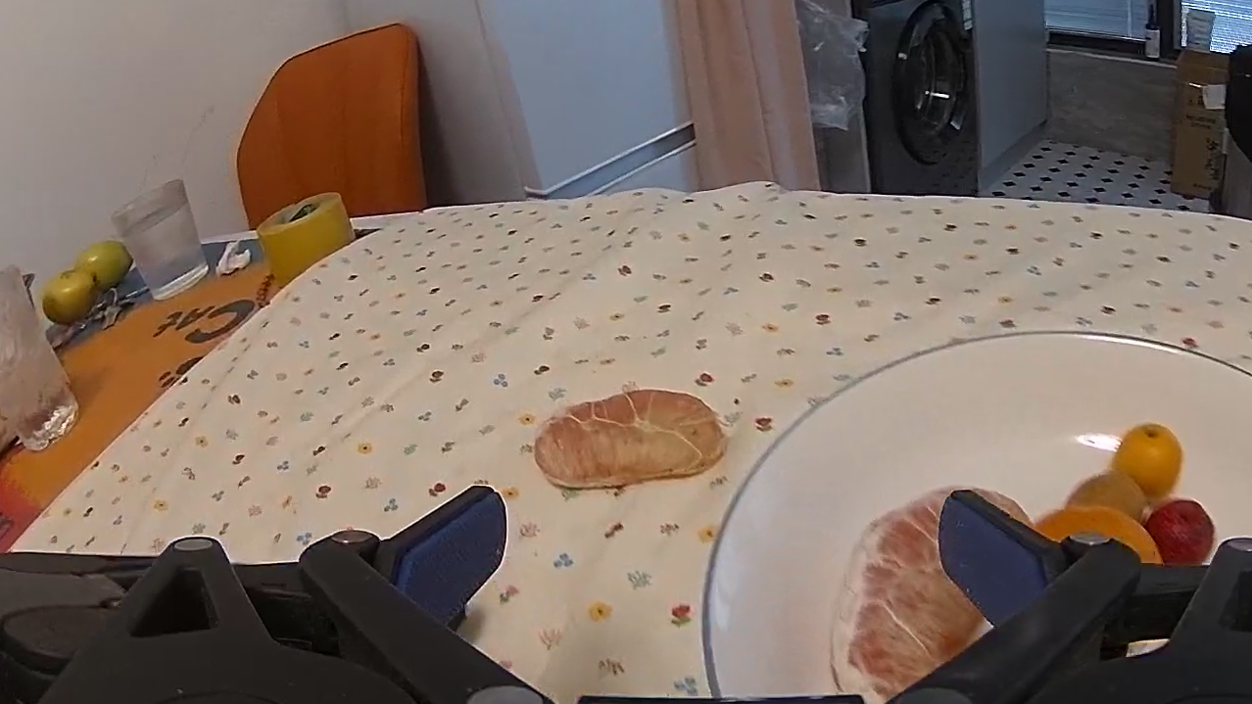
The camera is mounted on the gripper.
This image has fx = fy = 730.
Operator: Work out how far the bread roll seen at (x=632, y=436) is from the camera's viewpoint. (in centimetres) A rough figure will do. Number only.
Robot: 27
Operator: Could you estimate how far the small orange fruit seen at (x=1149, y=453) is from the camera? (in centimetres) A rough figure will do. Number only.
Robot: 20
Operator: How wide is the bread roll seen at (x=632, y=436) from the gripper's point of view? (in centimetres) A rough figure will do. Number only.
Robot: 4
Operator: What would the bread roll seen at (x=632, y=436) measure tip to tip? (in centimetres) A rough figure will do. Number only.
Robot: 7
